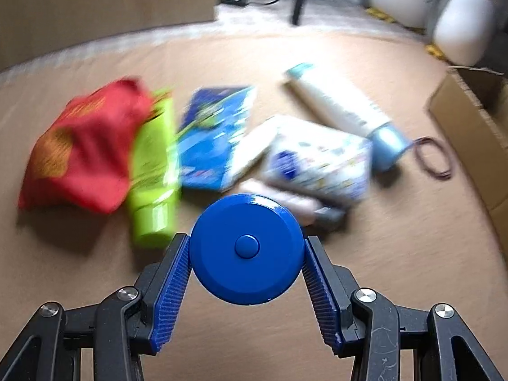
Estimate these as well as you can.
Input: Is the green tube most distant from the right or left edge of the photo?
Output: right
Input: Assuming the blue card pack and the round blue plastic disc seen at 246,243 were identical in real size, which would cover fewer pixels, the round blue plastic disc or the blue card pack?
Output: the blue card pack
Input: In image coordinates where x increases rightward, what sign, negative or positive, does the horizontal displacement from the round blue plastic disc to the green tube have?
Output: negative
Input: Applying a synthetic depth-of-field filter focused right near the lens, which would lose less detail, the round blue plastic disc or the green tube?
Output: the round blue plastic disc
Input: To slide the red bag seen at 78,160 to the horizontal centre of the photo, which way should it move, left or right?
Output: right
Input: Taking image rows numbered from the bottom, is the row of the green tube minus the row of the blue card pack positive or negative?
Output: negative
